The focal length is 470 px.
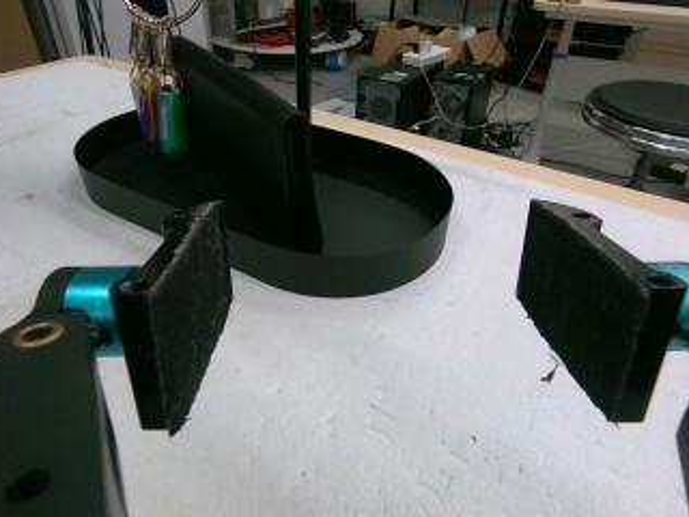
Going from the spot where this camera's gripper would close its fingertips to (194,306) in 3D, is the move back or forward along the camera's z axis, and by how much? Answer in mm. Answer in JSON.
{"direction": "back", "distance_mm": 21}

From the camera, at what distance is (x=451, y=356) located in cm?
23.6

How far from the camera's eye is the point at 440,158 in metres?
0.42

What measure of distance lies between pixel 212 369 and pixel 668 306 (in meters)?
0.19

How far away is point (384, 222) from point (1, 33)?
2.04 metres

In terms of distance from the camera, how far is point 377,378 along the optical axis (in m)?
0.22

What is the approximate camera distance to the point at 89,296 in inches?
3.22

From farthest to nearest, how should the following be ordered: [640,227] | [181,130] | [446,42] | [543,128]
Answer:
1. [446,42]
2. [543,128]
3. [181,130]
4. [640,227]

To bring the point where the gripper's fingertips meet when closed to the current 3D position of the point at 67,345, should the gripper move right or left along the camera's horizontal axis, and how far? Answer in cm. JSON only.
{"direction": "left", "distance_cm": 4.7}

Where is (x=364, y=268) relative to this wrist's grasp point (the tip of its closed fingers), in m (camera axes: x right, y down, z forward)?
(0.004, -0.001, 0.143)

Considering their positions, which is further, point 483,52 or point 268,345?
point 483,52

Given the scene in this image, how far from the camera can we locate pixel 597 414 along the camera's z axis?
8.33 inches

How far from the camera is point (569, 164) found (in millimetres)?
1881

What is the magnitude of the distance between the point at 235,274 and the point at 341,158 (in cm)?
15.5

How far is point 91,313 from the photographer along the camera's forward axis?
0.264 ft

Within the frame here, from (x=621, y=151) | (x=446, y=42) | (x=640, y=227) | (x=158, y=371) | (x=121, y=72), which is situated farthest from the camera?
(x=446, y=42)

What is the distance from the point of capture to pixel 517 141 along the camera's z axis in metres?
2.00

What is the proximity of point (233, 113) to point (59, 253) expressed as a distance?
14.1cm

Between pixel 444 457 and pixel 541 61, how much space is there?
8.839 feet

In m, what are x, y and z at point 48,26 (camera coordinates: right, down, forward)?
(-1.142, -0.893, 1.773)

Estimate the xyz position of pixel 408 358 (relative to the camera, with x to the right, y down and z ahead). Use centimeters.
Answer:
(3.2, 5.0, 23.4)

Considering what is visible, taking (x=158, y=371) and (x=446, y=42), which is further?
(x=446, y=42)

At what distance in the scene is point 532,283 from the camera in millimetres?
111

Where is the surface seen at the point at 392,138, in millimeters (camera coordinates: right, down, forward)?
(50, -124, 488)

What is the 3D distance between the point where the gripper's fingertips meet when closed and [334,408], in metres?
0.12

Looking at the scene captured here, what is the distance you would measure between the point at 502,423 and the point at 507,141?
1.97 metres
